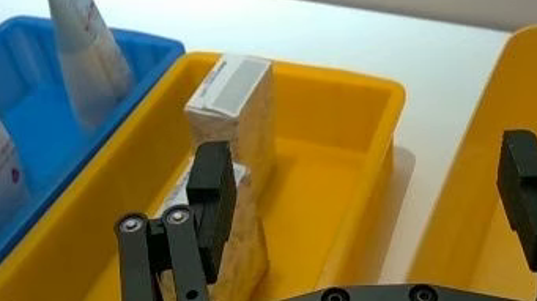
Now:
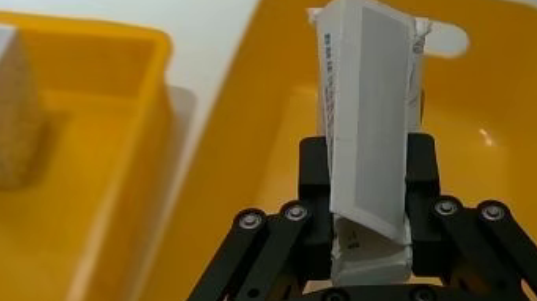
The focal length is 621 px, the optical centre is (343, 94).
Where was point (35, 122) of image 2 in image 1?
[266, 161]
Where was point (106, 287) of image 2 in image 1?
out of view
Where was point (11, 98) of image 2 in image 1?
[257, 128]
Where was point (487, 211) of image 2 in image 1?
on the gripper
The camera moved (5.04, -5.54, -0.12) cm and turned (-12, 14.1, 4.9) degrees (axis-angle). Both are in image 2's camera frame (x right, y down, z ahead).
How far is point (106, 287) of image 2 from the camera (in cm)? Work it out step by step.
Match in image 1: out of view, so can't triangulate
Depth by eye ≈ 34.6 cm
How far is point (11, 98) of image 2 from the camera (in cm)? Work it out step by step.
Match in image 1: (257, 128)
Lens distortion: small
Corrected for the turn = (257, 128) rotated by (12, -14.1, -4.9) degrees = (88, 9)
Shift in y = 9 − 98 = -89 px
Pixels from centre = 9 − 94 = -85 px
Depth = (focal length × move down − pixels from centre × move ahead) ÷ shift = (621 × (-5.54) − (-85) × (-0.12)) ÷ (-89) = (-3440.34 − 10.2) ÷ (-89) = -3450.54 ÷ (-89) = 38.8 cm
